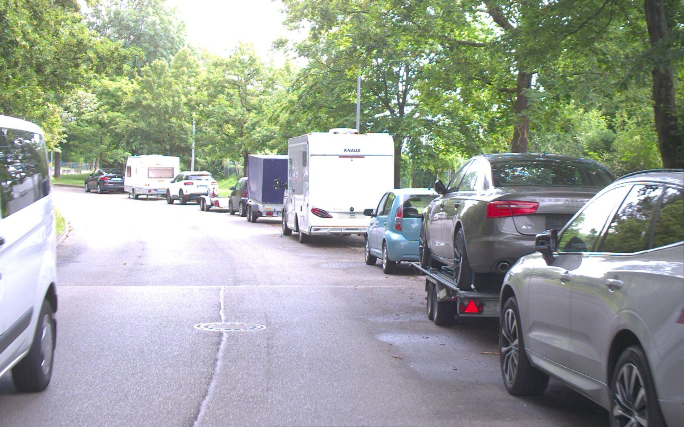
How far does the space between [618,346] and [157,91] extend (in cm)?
7437

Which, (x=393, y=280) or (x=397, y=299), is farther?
(x=393, y=280)

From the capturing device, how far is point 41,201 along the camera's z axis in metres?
8.46

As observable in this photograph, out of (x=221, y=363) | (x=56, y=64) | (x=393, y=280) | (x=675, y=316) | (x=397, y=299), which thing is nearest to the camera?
(x=675, y=316)

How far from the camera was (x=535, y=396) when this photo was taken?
8.83 meters

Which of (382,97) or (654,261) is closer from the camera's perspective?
(654,261)

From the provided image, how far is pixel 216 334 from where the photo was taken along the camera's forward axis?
12.6 metres

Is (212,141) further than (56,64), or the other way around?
(212,141)

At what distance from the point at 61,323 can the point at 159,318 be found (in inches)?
186

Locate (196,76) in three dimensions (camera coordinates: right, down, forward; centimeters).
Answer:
(-920, -844, 7829)

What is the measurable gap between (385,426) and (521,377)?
1404 mm

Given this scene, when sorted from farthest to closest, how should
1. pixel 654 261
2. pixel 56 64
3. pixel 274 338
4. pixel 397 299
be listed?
1. pixel 56 64
2. pixel 397 299
3. pixel 274 338
4. pixel 654 261

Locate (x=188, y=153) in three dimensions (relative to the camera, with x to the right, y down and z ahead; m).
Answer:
(-9.82, -3.59, 79.34)

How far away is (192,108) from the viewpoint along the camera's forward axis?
254ft

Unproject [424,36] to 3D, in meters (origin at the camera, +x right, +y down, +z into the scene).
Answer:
(2.53, -5.15, 36.54)

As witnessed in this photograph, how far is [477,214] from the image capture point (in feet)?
38.4

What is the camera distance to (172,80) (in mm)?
78234

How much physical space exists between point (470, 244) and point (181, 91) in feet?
219

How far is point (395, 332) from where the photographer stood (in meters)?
12.9

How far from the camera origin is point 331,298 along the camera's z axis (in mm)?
16791

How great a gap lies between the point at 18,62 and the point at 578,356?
17.7 metres

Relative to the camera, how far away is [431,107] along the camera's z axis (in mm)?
39911

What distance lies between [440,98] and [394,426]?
2766 cm
